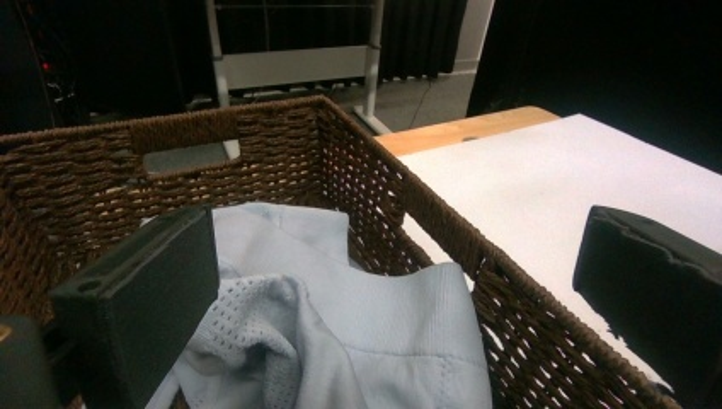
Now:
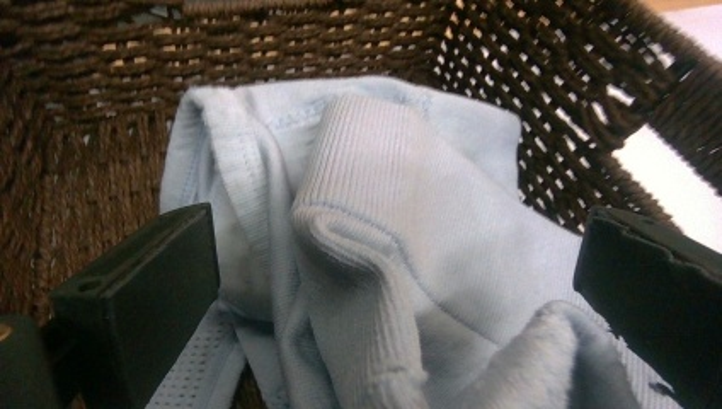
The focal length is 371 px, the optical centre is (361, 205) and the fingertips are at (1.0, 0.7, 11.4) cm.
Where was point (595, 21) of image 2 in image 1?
[374, 159]
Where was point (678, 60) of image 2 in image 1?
[401, 175]
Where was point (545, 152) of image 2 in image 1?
[378, 234]
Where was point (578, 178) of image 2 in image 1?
[393, 245]
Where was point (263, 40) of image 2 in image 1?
[198, 188]
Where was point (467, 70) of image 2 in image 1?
[337, 190]
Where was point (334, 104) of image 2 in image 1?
[219, 217]
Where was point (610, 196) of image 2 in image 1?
[407, 253]
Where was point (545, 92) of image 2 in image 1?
[369, 198]
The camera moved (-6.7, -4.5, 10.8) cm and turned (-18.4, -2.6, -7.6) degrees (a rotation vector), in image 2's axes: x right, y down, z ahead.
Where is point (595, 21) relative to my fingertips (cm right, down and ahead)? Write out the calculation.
Same point in image 1: (374, 159)
Lens distortion: small
Without the rotation = (374, 159) rotated by (18.4, 2.6, 7.6) degrees = (408, 32)
Disparity in x = 408 - 595 = -187 px
Pixels from centre = 408 - 361 = 47 px
Depth = (focal length * move right - pixels from centre * move ahead) / disparity = (371 * (-6.7) - 47 * 10.8) / (-187) = (-2485.7 - 507.6) / (-187) = -2993.3 / (-187) = 16.0 cm
Right of the camera = (x - centre x) * depth / focal length = (595 - 361) * 16.0 / 371 = 10.1 cm
Down from the camera = (y - centre y) * depth / focal length = (21 - 205) * 16.0 / 371 = -7.9 cm
From the fingertips = (right, down, depth) - fingertips = (10.1, -7.9, 16.0) - (1.0, 0.7, 11.4) = (9.1, -8.6, 4.6) cm
Between the fingers? no
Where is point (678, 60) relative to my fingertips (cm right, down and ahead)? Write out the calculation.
Same point in image 1: (401, 175)
Lens distortion: small
Without the rotation = (401, 175) rotated by (18.4, 2.6, 7.6) degrees = (435, 55)
Disparity in x = 435 - 678 = -243 px
Pixels from centre = 435 - 361 = 74 px
Depth = (focal length * move right - pixels from centre * move ahead) / disparity = (371 * (-6.7) - 74 * 10.8) / (-243) = (-2485.7 - 799.2) / (-243) = -3284.9 / (-243) = 13.5 cm
Right of the camera ~ 11.7 cm
Down from the camera ~ -5.3 cm
From the fingertips = (right, down, depth) - fingertips = (11.7, -5.3, 13.5) - (1.0, 0.7, 11.4) = (10.7, -6.0, 2.1) cm
Between the fingers? no
